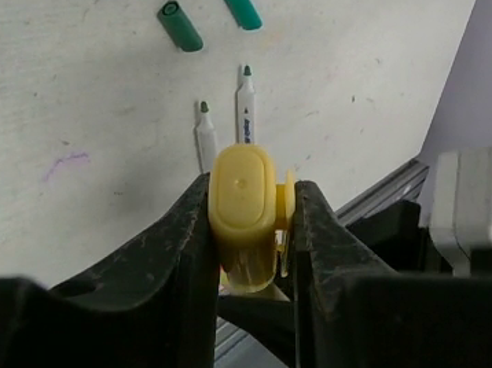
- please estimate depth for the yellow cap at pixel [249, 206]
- 11 cm.
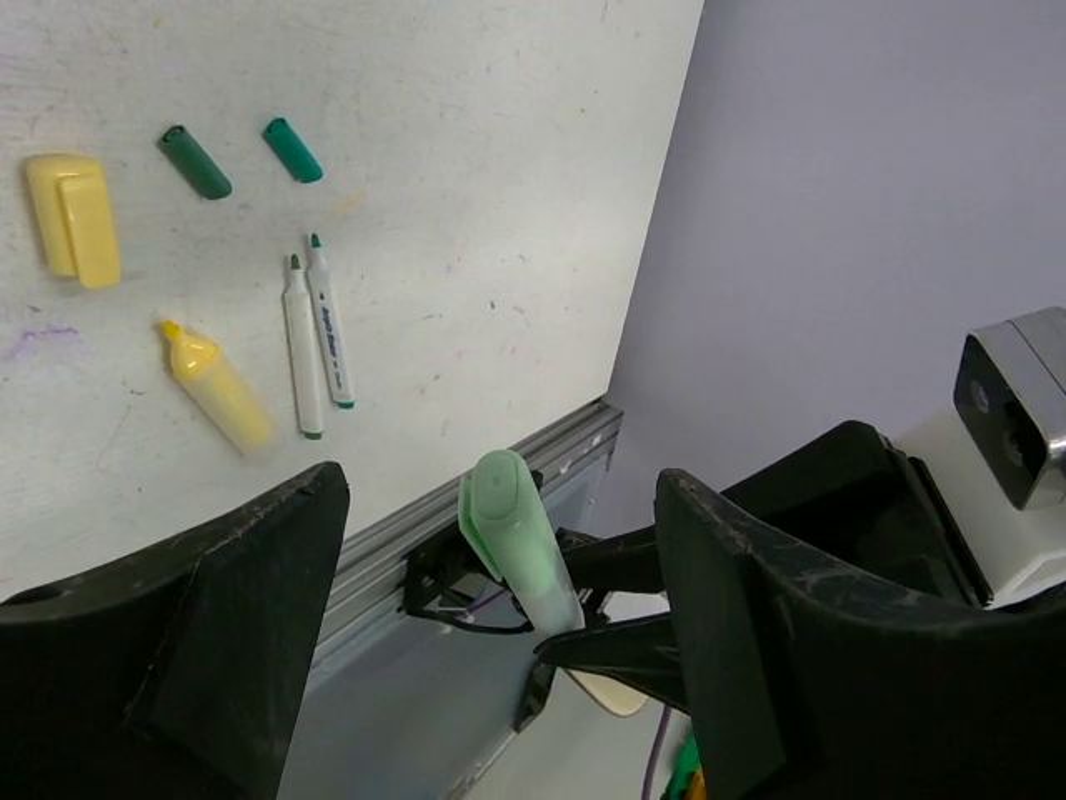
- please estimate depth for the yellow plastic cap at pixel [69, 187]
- 22 cm.
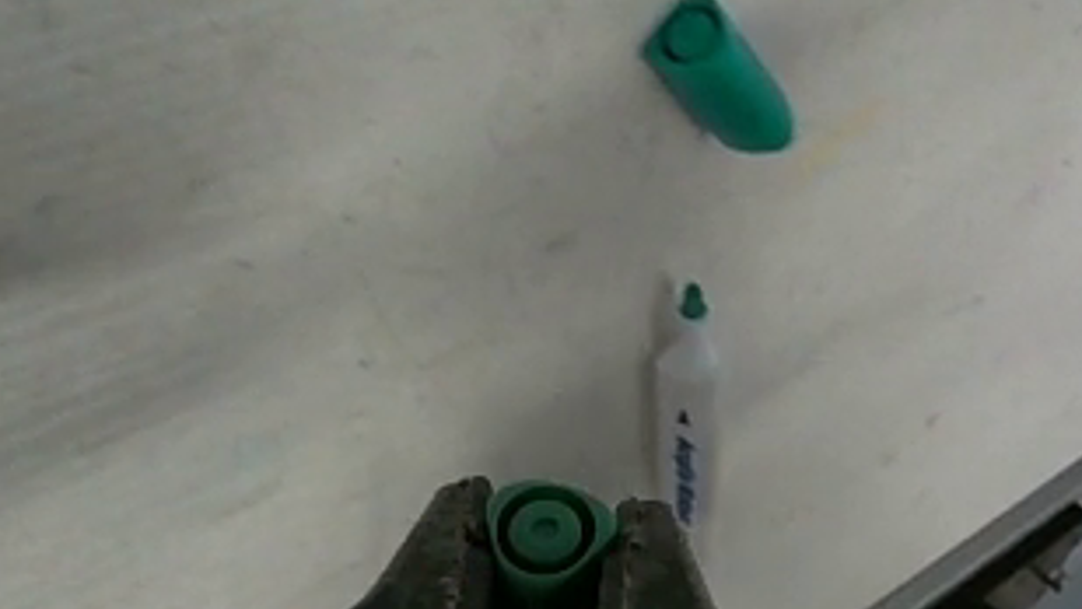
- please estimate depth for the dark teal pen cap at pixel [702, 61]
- 19 cm.
